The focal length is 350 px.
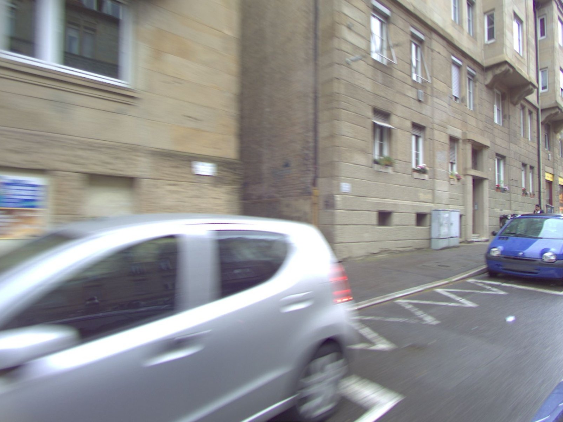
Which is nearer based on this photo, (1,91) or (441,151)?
(1,91)

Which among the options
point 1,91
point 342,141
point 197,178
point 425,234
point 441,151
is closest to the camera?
point 1,91

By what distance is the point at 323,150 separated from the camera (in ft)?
31.0

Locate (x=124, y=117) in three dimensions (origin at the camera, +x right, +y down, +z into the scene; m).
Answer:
(-2.60, -1.49, 5.86)

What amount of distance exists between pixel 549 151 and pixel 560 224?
17561 mm

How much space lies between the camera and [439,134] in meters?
12.5

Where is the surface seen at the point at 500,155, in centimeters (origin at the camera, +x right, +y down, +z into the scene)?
(1098, -266, 1708)

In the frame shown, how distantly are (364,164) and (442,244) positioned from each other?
4.47 m

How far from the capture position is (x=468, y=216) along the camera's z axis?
1383 centimetres

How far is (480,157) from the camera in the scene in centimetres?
1508

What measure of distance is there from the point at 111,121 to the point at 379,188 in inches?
287

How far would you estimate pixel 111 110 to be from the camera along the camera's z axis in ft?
18.8

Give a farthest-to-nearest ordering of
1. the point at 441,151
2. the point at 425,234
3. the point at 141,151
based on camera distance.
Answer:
1. the point at 441,151
2. the point at 425,234
3. the point at 141,151

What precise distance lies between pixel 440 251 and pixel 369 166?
12.8 feet

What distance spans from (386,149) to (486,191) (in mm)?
6970

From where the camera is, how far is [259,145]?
11820 mm

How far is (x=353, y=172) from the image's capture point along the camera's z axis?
9442mm

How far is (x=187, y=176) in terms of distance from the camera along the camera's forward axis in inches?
254

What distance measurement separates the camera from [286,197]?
10.6m

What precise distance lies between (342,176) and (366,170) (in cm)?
107

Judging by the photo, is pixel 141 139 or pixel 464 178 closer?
pixel 141 139

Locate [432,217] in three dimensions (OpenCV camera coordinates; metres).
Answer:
(5.30, 0.22, 12.06)
